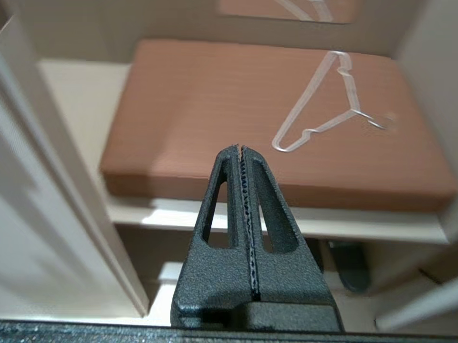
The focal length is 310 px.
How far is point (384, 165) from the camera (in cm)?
60.0
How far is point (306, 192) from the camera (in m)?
0.587
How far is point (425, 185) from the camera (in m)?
0.585
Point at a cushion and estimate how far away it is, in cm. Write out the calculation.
Position in the image: (208, 115)
Edge pixels: (115, 116), (431, 134)
Size in the image = √((431 - 115)² + (134 - 116)²) = 317 px
True size ≈ 67.4 cm
Depth = focal length × true size / size in the image = 310 × 67.4 / 317 = 65.9 cm
